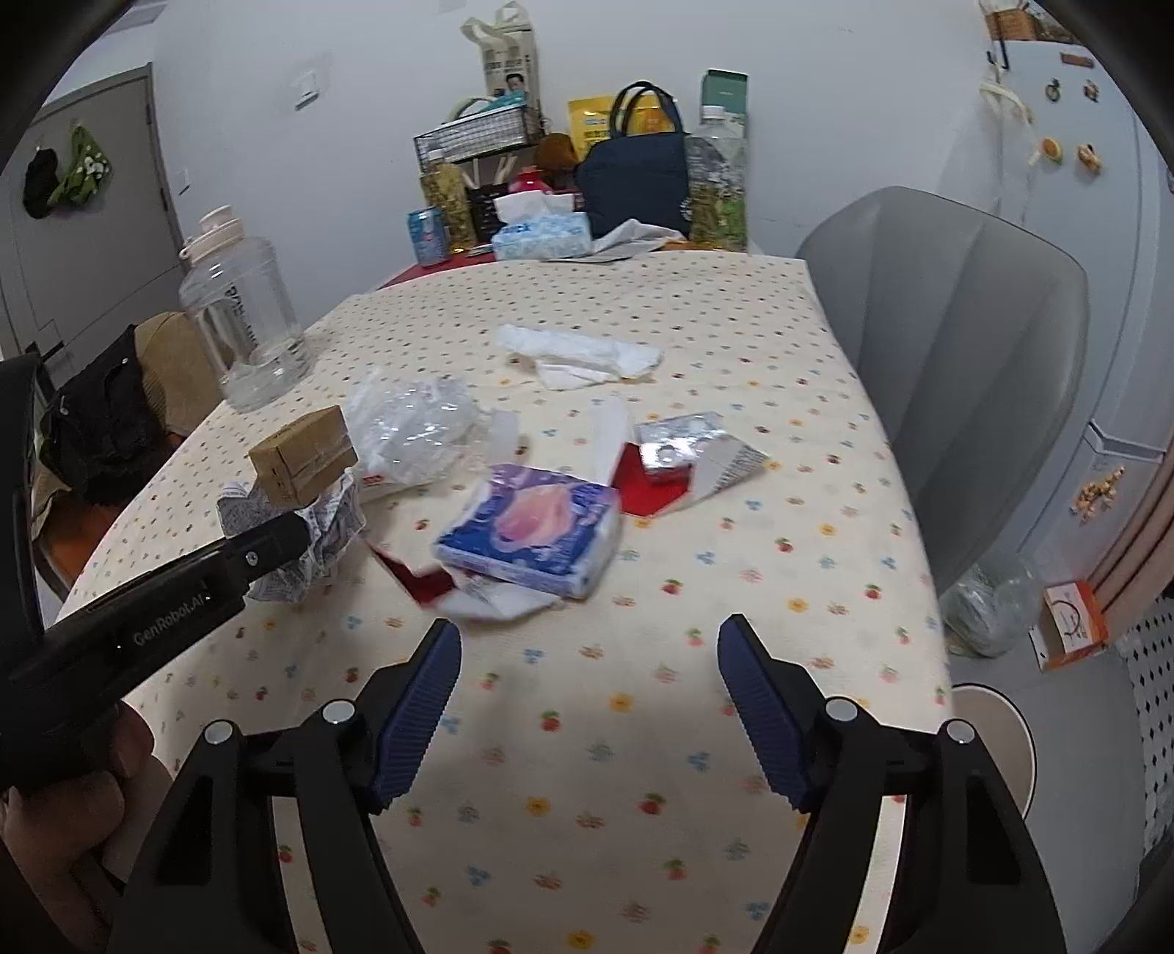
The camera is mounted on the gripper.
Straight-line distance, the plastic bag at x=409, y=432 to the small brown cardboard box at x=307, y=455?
0.072 meters.
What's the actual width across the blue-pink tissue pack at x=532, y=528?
0.072 meters.
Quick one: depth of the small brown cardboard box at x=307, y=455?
0.153 meters.
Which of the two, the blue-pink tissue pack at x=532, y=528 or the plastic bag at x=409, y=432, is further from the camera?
The plastic bag.
